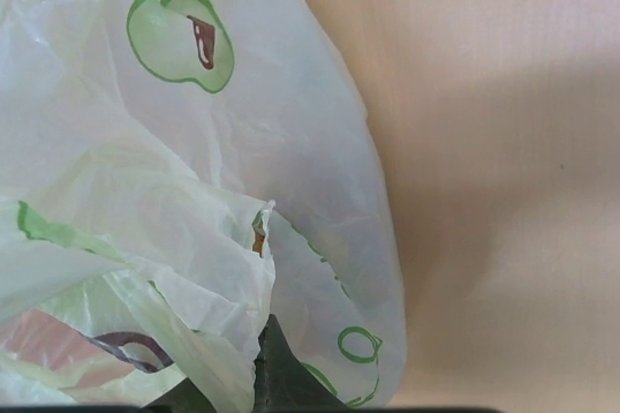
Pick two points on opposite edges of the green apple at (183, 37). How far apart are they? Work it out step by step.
Real span ≈ 4.9 cm
Edges: (127, 22), (231, 50)
Span in the image = sqrt((231 - 127)^2 + (50 - 22)^2) = 108 px
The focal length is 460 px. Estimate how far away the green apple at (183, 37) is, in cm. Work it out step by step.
Distance from the camera = focal length * real span / span in the image = 460 * 4.9 / 108 = 20.9 cm
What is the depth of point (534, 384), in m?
0.225
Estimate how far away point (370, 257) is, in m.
0.217
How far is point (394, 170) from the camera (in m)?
0.231
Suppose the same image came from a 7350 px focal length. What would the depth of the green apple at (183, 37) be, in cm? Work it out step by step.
Distance from the camera = focal length * real span / span in the image = 7350 * 4.9 / 108 = 333.5 cm
